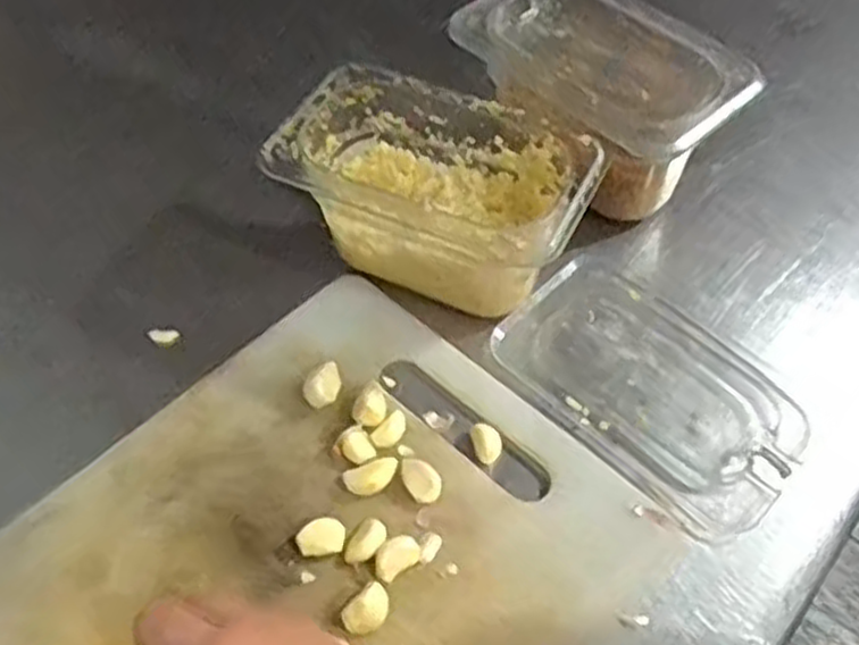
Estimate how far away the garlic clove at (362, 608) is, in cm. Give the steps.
Edge pixels: (345, 630), (387, 592)
True size ≈ 2.6 cm
Size in pixels = √((387 − 345)² + (630 − 592)²) = 57 px
Focal length ≈ 880 px
Depth = focal length × true size ÷ size in pixels = 880 × 2.6 ÷ 57 = 40.1 cm
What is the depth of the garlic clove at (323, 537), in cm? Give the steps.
Edge pixels: (294, 538), (346, 537)
True size ≈ 2.5 cm
Size in pixels = √((346 − 294)² + (538 − 537)²) = 52 px
Depth = focal length × true size ÷ size in pixels = 880 × 2.5 ÷ 52 = 42.3 cm
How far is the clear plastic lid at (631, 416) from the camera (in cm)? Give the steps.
Edge pixels: (535, 292), (778, 496)
True size ≈ 17.7 cm
Size in pixels = √((778 − 535)² + (496 − 292)²) = 317 px
Depth = focal length × true size ÷ size in pixels = 880 × 17.7 ÷ 317 = 49.1 cm
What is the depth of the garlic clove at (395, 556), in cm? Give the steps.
Edge pixels: (375, 573), (417, 542)
True size ≈ 2.5 cm
Size in pixels = √((417 − 375)² + (573 − 542)²) = 52 px
Depth = focal length × true size ÷ size in pixels = 880 × 2.5 ÷ 52 = 42.3 cm
